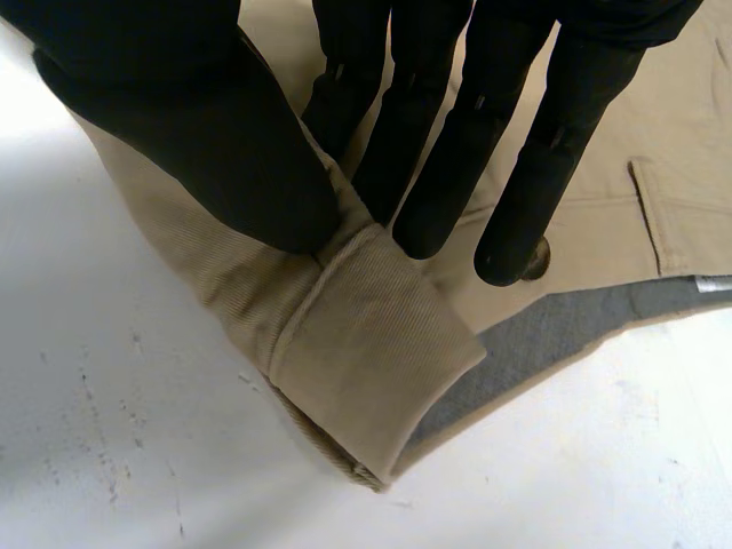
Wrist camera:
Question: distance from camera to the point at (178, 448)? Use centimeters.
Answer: The point at (178, 448) lies at roughly 12.5 cm from the camera.

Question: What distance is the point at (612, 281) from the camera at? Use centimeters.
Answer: In this image, the depth of the point at (612, 281) is roughly 20.2 cm.

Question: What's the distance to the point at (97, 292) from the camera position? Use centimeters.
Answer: From the lens, the point at (97, 292) is about 12.9 cm away.

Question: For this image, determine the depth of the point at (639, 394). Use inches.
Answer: The point at (639, 394) is at a depth of 8.0 in.

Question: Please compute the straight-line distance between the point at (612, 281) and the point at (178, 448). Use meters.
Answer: The estimated distance from the point at (178, 448) to the point at (612, 281) is 0.187 m.

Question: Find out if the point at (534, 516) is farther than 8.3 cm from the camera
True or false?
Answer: true

